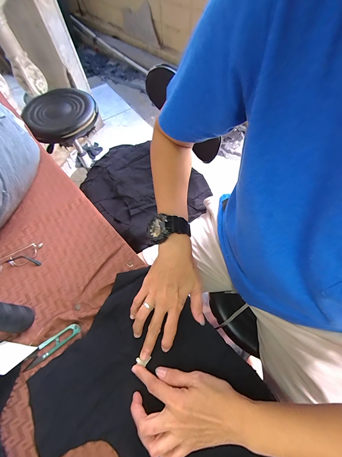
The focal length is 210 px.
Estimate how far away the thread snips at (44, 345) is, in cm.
35.9
